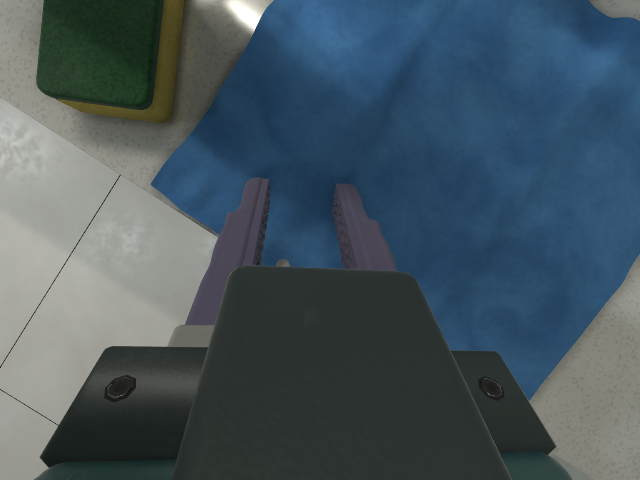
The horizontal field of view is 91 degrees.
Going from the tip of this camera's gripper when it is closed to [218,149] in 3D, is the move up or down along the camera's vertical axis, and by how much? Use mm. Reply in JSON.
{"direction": "up", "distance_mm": 37}

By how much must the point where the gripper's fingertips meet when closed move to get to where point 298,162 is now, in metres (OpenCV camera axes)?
(-0.005, -0.029, 0.045)

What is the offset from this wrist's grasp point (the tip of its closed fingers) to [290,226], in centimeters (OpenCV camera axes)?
(-1.0, 1.5, 4.3)

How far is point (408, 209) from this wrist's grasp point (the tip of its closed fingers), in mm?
84

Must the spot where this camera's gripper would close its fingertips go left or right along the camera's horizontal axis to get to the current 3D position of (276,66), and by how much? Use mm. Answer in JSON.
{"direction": "left", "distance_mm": 19}

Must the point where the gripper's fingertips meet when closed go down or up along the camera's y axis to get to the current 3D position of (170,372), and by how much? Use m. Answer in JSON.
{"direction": "down", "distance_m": 0.047}

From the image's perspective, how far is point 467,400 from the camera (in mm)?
35

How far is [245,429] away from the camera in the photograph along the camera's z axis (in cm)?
3.0

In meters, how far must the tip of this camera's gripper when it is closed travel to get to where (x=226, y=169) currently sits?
0.073

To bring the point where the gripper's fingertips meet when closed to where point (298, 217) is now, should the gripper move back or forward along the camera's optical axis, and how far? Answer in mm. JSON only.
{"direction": "forward", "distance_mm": 43}

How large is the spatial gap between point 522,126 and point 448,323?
142 mm

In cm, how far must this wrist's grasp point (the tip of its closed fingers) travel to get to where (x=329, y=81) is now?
9.2

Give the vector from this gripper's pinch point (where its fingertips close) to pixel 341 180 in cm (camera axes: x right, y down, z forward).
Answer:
(2.4, -1.6, 4.4)

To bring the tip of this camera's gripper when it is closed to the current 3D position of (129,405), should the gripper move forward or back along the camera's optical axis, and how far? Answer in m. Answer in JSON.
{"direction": "back", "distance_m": 0.115}

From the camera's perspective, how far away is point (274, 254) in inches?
8.31

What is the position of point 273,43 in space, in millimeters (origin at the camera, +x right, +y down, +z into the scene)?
(-30, -128, 205)

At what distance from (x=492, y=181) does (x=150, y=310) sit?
1211mm

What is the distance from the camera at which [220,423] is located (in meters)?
0.030

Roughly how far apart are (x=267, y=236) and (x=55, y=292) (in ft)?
4.302

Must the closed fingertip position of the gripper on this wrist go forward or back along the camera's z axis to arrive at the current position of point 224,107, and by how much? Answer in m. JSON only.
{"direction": "forward", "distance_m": 0.041}
